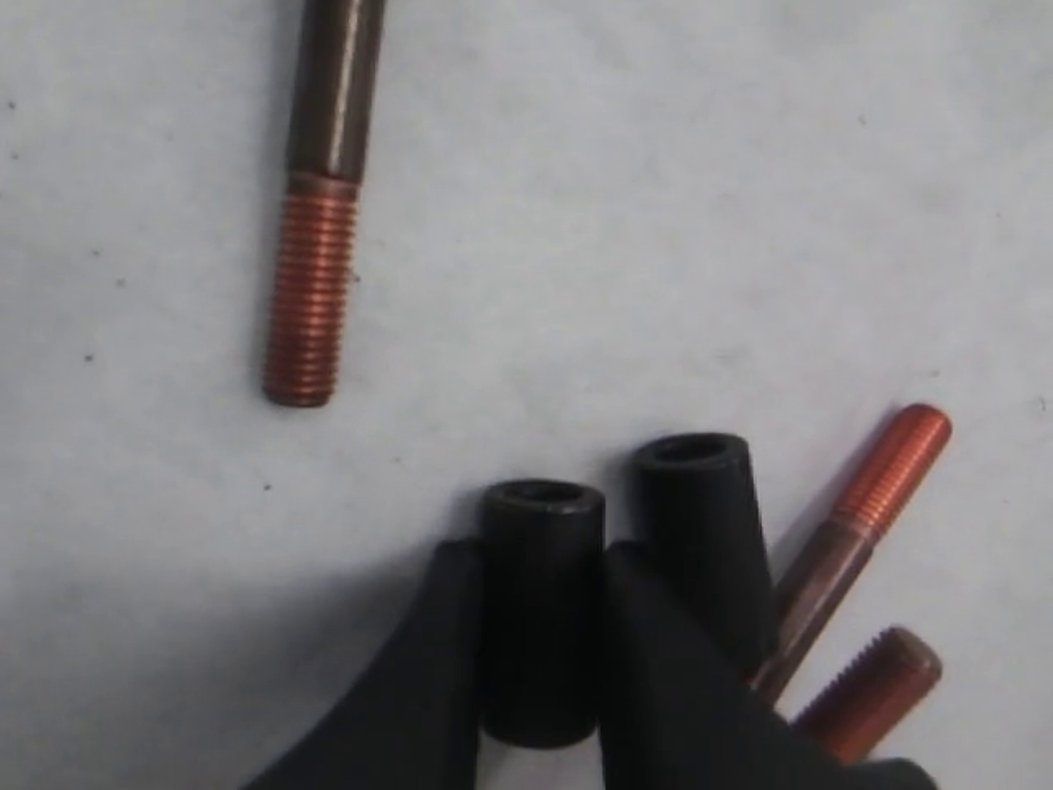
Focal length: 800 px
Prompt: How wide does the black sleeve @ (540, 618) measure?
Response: Maybe 1.4cm.

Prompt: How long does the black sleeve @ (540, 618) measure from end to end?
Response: Approximately 3.5cm.

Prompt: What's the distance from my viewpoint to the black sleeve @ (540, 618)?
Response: 10.5cm or so.

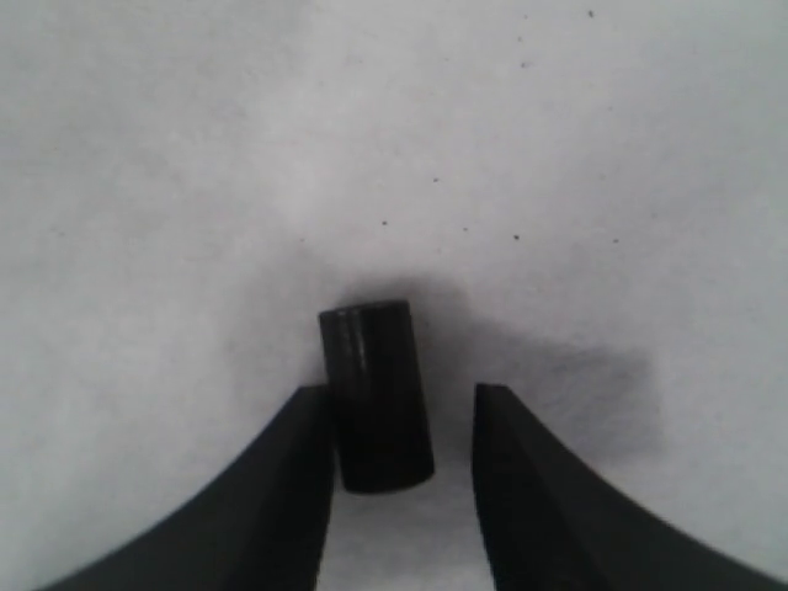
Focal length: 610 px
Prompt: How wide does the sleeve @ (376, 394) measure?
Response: Maybe 1.7cm.

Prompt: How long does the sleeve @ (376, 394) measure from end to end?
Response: Approximately 3.4cm.

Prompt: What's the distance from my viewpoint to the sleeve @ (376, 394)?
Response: 10.9cm or so.

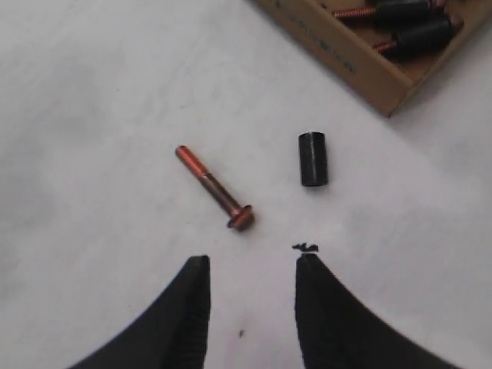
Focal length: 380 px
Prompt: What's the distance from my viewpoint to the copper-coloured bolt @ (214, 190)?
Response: 24.0cm or so.

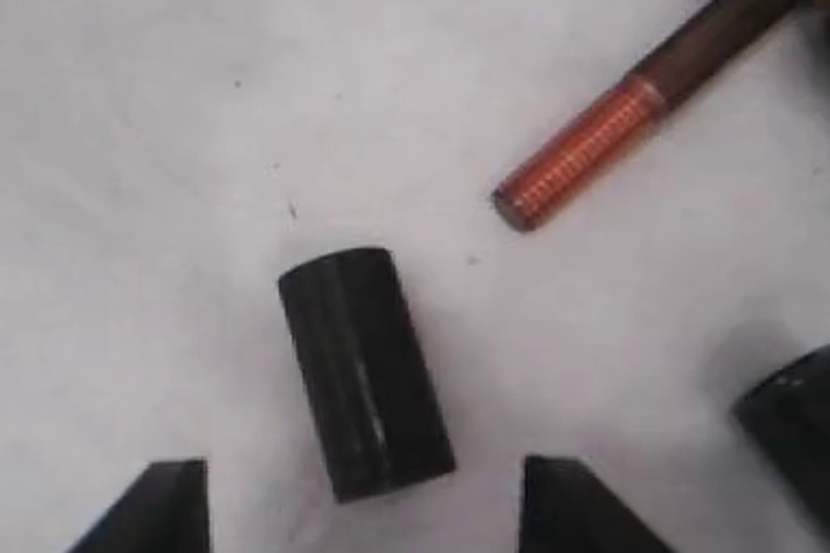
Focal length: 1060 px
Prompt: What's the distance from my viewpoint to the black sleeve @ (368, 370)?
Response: 15.5cm or so.

